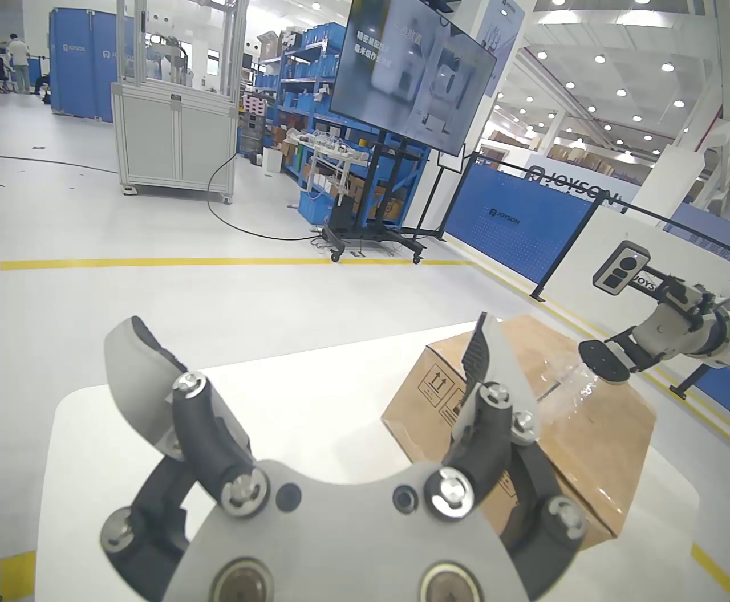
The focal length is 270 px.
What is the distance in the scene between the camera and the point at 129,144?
2128mm

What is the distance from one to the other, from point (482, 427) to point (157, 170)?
10.229 ft

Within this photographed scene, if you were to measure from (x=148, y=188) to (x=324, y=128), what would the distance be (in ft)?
8.544

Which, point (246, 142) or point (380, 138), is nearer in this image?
point (380, 138)

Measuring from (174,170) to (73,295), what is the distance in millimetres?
1677

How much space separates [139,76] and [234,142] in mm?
843

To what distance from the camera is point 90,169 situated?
2597 mm

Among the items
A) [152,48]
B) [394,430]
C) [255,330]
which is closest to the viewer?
[394,430]

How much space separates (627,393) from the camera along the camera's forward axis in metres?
0.383

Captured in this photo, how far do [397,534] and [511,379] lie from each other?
0.068 meters

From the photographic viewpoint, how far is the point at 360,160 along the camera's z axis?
244.8 cm

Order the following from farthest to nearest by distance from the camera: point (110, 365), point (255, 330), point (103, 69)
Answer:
point (103, 69)
point (255, 330)
point (110, 365)

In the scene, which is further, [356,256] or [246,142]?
[246,142]

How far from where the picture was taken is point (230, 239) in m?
2.167

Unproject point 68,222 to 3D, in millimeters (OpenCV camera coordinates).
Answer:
(-1918, -570, 1731)

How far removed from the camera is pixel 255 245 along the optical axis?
7.181 feet

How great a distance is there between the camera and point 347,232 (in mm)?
2559

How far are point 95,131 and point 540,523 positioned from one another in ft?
19.007

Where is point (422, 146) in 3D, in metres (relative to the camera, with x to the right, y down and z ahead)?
(0.714, -1.534, 2.584)

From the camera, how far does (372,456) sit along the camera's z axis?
37.2 cm

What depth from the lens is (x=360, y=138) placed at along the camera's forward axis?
3.329 m

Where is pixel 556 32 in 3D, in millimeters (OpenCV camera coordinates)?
(3037, -4005, 3531)

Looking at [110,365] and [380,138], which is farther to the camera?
[380,138]
